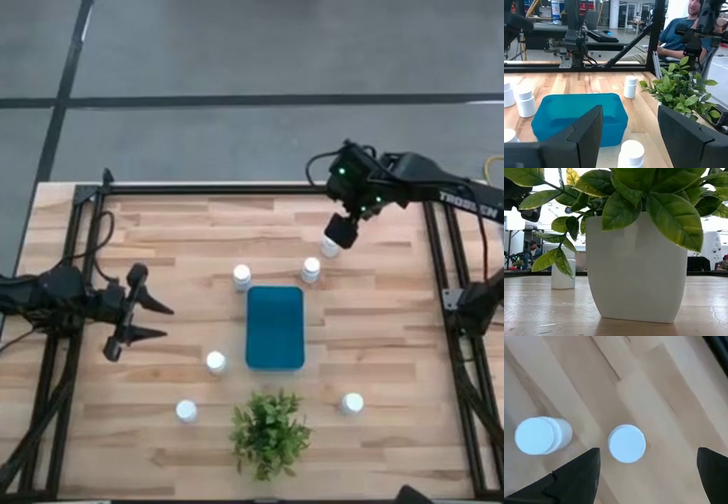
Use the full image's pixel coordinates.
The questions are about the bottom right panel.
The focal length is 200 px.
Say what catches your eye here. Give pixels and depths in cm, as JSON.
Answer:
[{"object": "upright pill bottle", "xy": [626, 443], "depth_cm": 19.0}]

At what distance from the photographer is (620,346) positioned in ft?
0.874

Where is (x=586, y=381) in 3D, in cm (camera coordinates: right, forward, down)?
(-3.7, 26.6, -5.0)

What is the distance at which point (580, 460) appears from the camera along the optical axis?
0.088 meters

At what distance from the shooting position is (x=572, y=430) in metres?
0.262

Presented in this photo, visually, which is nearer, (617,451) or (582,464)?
(582,464)

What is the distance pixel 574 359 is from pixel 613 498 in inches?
7.49

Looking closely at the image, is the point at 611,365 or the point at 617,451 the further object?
the point at 611,365

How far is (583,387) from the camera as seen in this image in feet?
0.873

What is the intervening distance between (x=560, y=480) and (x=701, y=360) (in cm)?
25.9

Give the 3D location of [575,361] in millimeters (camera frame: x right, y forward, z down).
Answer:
(-52, 267, -77)

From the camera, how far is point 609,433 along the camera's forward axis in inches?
10.40

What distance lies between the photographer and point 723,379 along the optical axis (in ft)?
0.864

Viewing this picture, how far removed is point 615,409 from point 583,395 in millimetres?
45

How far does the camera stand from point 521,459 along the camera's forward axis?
26.5 centimetres

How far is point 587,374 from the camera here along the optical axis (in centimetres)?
26.6

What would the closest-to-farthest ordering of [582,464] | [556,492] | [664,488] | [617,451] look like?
[556,492] → [582,464] → [617,451] → [664,488]

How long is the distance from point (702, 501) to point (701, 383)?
0.165 m
